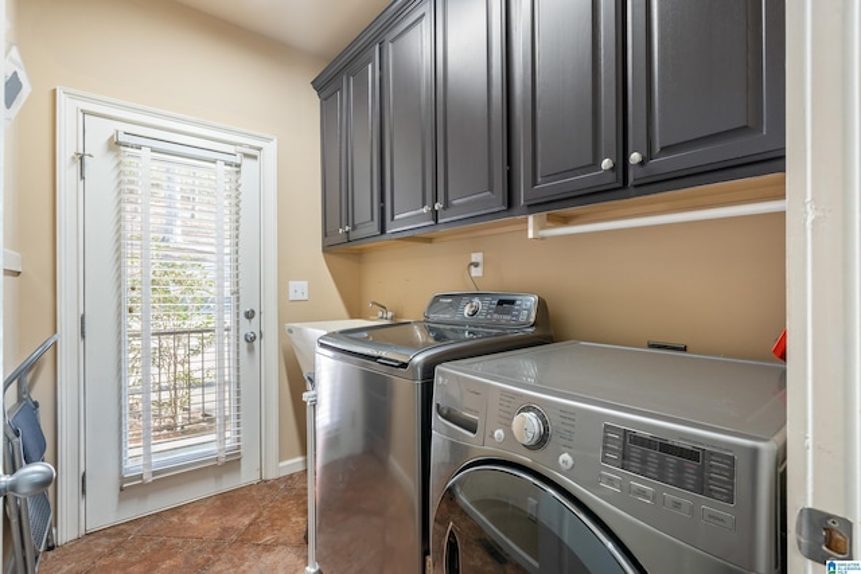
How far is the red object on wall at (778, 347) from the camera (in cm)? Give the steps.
Opposite edges: (784, 328), (783, 362)
Actual span ≈ 7.9 cm
Apparent span = √((784 − 783)² + (362 − 328)²) = 34 px
Focal length ≈ 380 px
Depth = focal length × actual span ÷ apparent span = 380 × 7.9 ÷ 34 = 88.3 cm
